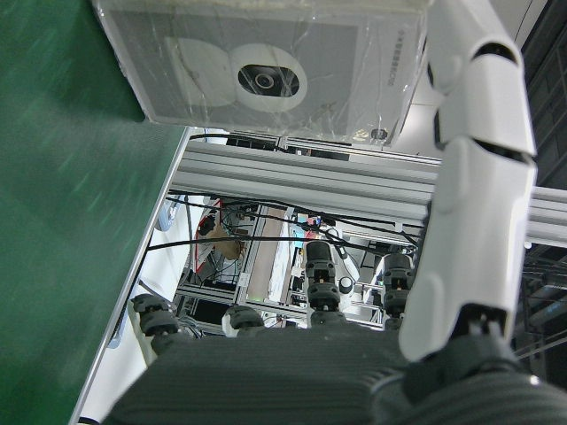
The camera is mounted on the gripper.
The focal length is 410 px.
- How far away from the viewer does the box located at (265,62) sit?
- 0.186 m
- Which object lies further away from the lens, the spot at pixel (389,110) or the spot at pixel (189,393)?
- The spot at pixel (389,110)
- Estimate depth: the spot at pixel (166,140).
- 0.302 m
